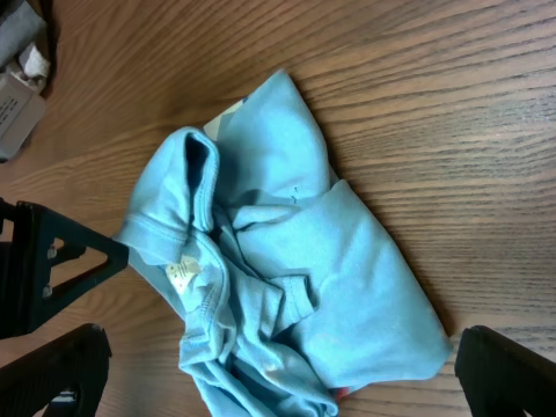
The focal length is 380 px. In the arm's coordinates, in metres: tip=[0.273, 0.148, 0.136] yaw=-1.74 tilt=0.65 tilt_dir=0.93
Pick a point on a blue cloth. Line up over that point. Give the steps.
Blue cloth: pixel (266, 254)
Going straight down, the gripper lands at: (427, 237)
Error right in the picture ~ -0.086 m
Error up in the picture ~ -0.016 m
Picture right, in the arm's axes = (cos(yaw), sin(yaw)) = (cos(-1.74), sin(-1.74)) = (-0.168, -0.986)
Picture up, in the arm's axes = (-sin(yaw), cos(yaw)) = (0.986, -0.168)
Move = error right * picture right + error up * picture up = -0.086 * (-0.168, -0.986) + (-0.016) * (0.986, -0.168) = (-0.001, 0.087) m
Target = tip + move = (0.273, 0.148) + (-0.001, 0.087) = (0.272, 0.235) m
Length of the move = sqrt((-0.001)**2 + 0.087**2) = 0.087 m
Lined up before the move (within 0.02 m)? 0.087 >= 0.02, so no
